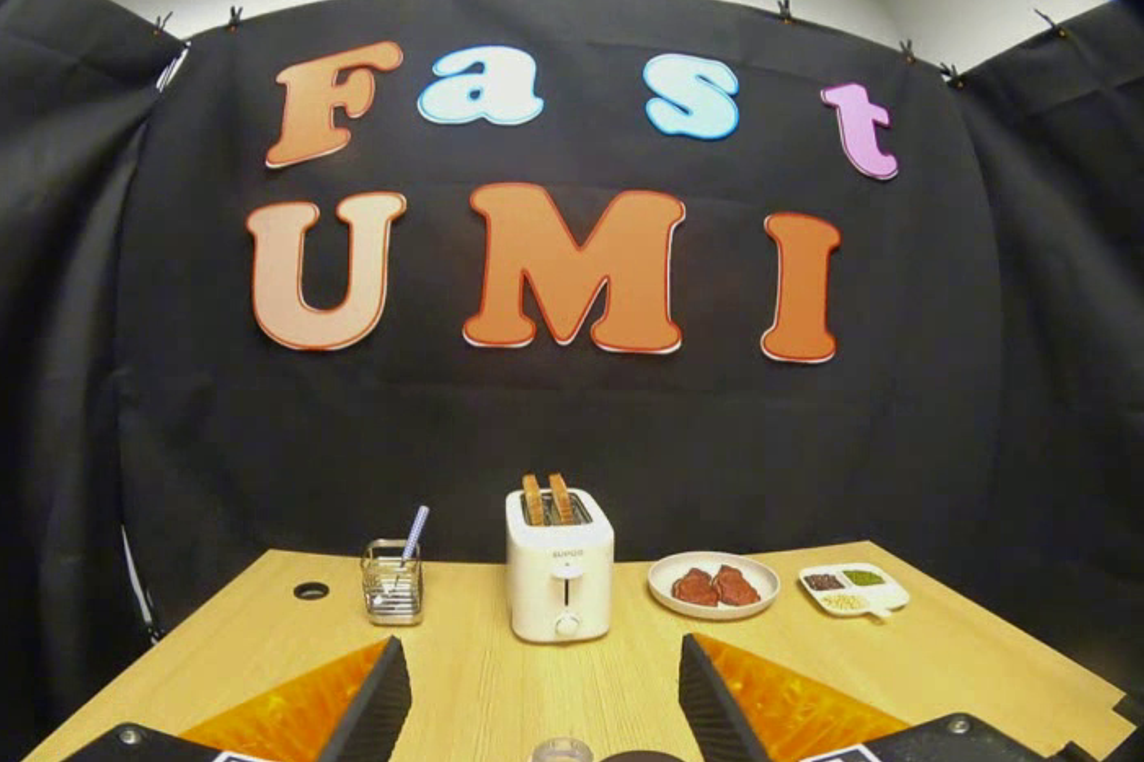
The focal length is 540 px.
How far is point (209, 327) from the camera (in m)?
0.80
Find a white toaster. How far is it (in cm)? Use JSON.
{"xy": [555, 552], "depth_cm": 55.7}
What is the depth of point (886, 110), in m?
0.84
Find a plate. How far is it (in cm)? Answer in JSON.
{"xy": [707, 560], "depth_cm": 77.4}
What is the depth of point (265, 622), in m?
0.57
